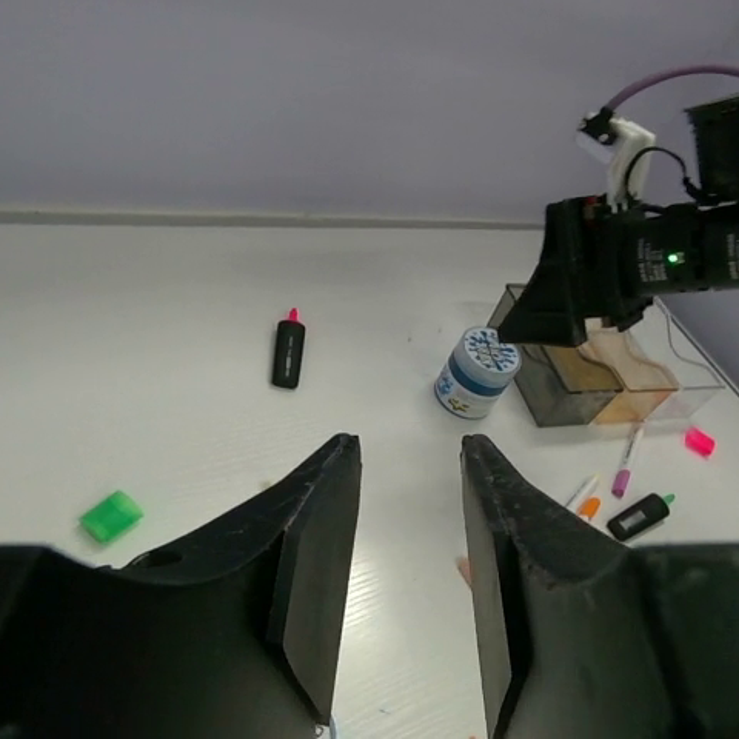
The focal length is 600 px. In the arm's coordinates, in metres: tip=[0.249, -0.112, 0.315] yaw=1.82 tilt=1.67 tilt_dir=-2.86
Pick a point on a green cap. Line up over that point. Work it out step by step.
Green cap: pixel (117, 511)
Going straight down, the gripper lands: below the image
Error right in the image: about -0.112 m
Error up in the image: about 0.130 m
Image right, in the arm's axes = (cos(yaw), sin(yaw)) = (cos(1.82), sin(1.82)) = (-0.247, 0.969)
Image up, in the arm's axes = (-sin(yaw), cos(yaw)) = (-0.969, -0.247)
Move = error right * image right + error up * image up = -0.112 * (-0.247, 0.969) + 0.130 * (-0.969, -0.247) = (-0.098, -0.141) m
Goal = tip + move = (0.249, -0.112) + (-0.098, -0.141) = (0.151, -0.253) m
Distance to move = sqrt((-0.098)^2 + (-0.141)^2) = 0.172 m
Already lined up (within 0.02 m)? 0.172 >= 0.02, so no
